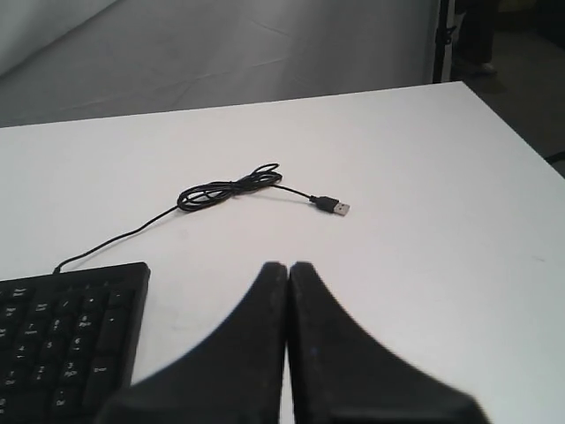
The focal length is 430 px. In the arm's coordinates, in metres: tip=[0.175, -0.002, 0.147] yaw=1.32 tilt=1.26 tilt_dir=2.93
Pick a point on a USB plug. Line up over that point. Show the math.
USB plug: pixel (335, 208)
Spot straight below the gripper: below the picture
Error right in the picture ≈ 0.036 m
Error up in the picture ≈ 0.257 m
Picture right, in the arm's axes = (cos(yaw), sin(yaw)) = (cos(1.32), sin(1.32)) = (0.248, 0.969)
Picture up, in the arm's axes = (-sin(yaw), cos(yaw)) = (-0.969, 0.248)
Move = error right × picture right + error up × picture up = 0.036 × (0.248, 0.969) + 0.257 × (-0.969, 0.248) = (-0.240, 0.099) m
New position = tip + move = (0.175, -0.002) + (-0.240, 0.099) = (-0.065, 0.097) m
Length of the move = √((-0.240)² + 0.099²) = 0.260 m
Lined up to begin with (within 0.02 m)? 0.260 ≥ 0.02, so no
